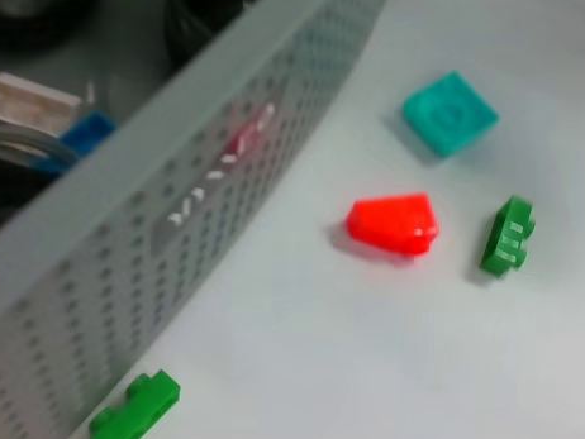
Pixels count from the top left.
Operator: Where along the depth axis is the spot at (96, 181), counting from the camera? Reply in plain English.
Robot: 12.9 cm.
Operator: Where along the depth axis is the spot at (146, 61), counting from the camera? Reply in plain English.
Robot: 33.7 cm.
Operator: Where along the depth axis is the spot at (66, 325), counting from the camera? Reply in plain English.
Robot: 17.4 cm.
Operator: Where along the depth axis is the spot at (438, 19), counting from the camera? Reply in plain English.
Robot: 38.7 cm.
